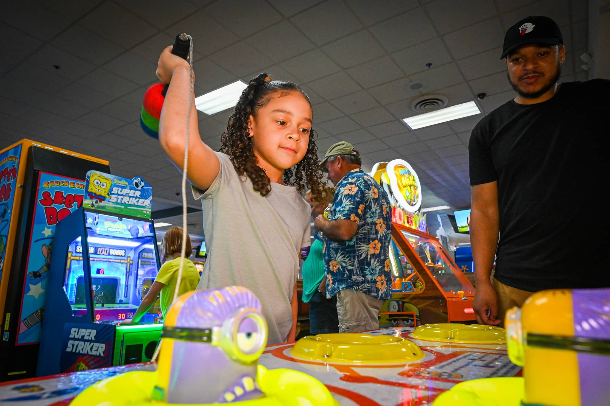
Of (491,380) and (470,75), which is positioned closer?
(491,380)

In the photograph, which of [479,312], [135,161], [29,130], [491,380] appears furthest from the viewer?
[135,161]

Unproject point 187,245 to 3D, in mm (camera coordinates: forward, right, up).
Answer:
(2936, -955, -340)

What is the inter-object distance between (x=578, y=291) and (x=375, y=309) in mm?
1529

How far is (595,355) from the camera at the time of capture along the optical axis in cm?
25

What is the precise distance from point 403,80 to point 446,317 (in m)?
3.41

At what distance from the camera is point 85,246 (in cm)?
230

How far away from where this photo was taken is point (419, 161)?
773 centimetres

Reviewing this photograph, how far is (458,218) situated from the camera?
1015cm

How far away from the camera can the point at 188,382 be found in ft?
1.04

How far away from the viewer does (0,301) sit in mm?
2453

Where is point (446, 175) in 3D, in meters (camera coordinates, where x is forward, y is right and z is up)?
(8.63, 3.37, 0.65)

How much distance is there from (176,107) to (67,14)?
4066mm

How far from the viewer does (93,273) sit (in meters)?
2.59

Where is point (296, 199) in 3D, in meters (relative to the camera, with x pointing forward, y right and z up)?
(1.11, -0.03, 0.01)

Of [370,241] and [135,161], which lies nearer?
[370,241]

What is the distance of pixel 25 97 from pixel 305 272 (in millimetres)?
5211

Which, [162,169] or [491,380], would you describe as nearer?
[491,380]

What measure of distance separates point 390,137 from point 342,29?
3034 millimetres

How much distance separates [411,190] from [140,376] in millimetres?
3753

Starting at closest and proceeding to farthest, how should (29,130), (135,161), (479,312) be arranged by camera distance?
1. (479,312)
2. (29,130)
3. (135,161)

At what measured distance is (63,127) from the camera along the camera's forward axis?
601cm

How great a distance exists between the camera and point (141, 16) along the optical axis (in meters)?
3.61
